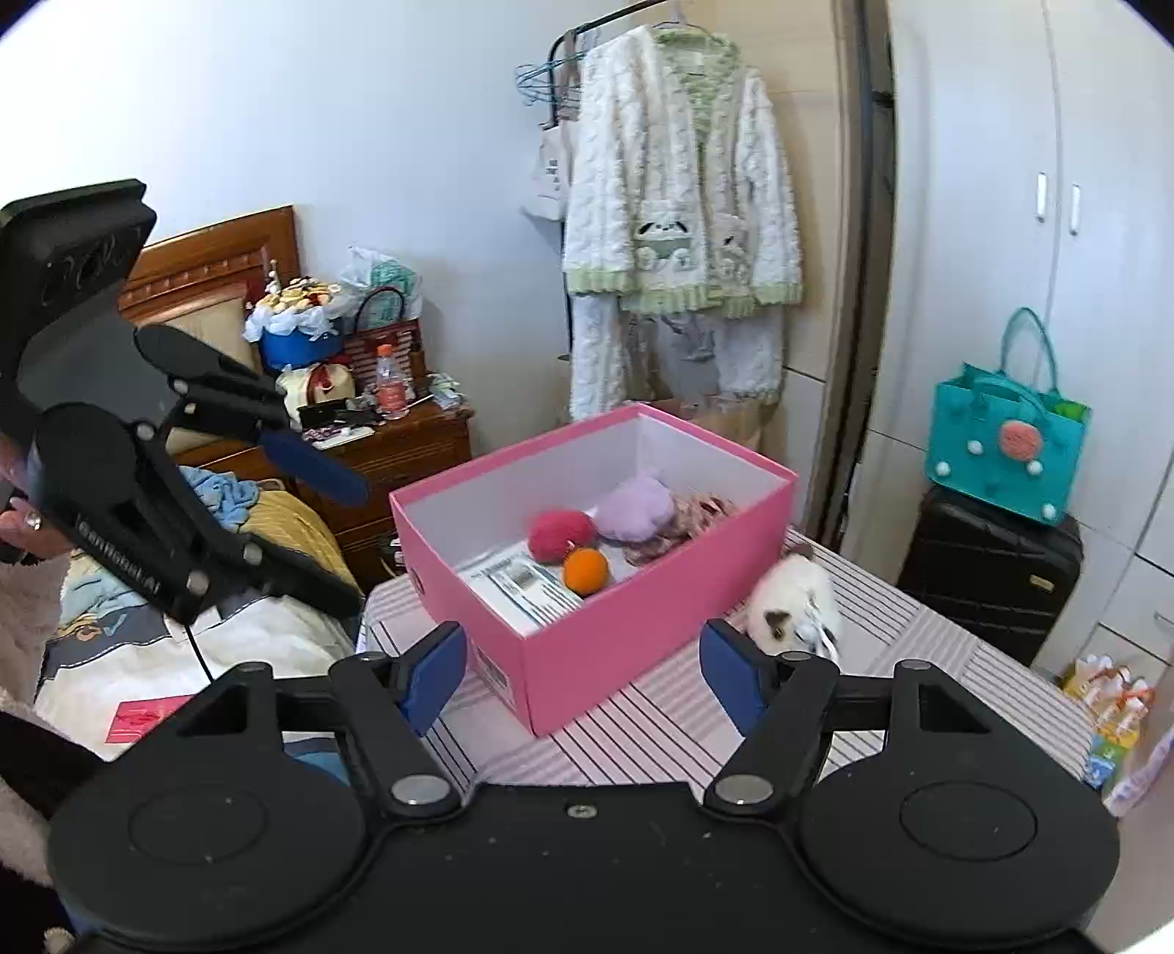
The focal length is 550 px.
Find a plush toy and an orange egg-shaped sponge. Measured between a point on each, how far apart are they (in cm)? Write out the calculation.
Plush toy: at (556, 531), depth: about 48.6 cm
Orange egg-shaped sponge: at (585, 571), depth: about 44.4 cm
Difference in the image plane: about 4.0 cm
Depth difference = 48.6 - 44.4 = 4.2 cm
Straight-line distance = sqrt(difference in the image plane^2 + depth difference^2) = sqrt(4.0^2 + 4.2^2) = 5.8 cm
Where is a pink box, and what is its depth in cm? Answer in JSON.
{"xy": [475, 508], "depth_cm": 47.4}
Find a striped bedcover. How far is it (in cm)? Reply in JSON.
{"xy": [662, 730], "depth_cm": 35.0}
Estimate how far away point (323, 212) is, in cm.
110.2
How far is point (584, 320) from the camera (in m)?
1.053
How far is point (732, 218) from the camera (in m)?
0.995
